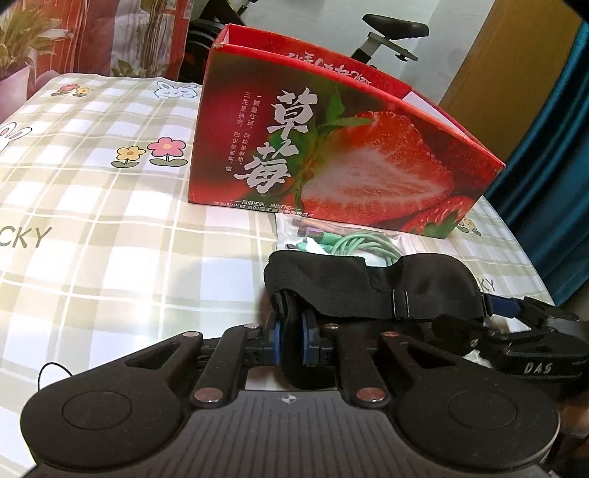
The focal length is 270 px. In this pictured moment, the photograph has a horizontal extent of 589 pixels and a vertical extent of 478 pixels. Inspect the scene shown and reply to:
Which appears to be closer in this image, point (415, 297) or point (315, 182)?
point (415, 297)

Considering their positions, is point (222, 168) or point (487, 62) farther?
point (487, 62)

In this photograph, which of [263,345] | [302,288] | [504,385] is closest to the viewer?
[504,385]

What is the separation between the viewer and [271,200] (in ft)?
0.726

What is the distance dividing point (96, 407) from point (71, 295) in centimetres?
12.4

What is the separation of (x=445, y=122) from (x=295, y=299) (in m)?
0.332

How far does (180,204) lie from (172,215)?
14 millimetres

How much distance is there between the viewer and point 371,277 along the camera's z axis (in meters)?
0.197

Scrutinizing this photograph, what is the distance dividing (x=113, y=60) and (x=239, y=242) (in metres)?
0.675

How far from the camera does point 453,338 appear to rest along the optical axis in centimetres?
16.7

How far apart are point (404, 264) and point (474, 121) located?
2.444 ft

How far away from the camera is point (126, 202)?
18.8 centimetres

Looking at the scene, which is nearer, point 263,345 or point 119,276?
point 263,345

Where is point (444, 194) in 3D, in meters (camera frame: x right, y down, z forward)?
(0.155, -0.054, 0.248)

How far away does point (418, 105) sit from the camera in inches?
13.83

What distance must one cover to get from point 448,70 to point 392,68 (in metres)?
0.481

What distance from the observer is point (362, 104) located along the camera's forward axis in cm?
16.4

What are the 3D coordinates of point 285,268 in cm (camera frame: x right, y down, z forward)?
(-0.4, 1.1, 14.4)

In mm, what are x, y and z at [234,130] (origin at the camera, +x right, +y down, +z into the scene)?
(-38, -77, 166)

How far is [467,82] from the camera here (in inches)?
22.09

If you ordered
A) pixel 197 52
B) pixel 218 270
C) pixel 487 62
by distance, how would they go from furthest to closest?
1. pixel 197 52
2. pixel 487 62
3. pixel 218 270

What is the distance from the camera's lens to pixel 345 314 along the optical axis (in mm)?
156

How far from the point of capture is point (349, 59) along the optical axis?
0.324 metres
